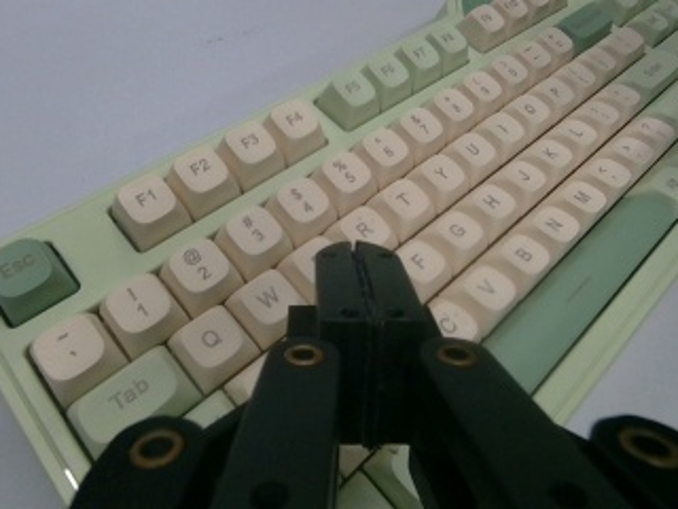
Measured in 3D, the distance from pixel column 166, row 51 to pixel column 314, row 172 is 0.138 m.
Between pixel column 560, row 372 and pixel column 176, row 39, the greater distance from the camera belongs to pixel column 176, row 39.
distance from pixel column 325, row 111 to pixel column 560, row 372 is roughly 0.117 m
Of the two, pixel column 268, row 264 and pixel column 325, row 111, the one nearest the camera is pixel column 268, row 264.
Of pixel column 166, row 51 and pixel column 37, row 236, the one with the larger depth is pixel column 166, row 51.
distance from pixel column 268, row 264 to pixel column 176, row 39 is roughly 0.170 m
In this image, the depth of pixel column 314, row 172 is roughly 0.152 m.
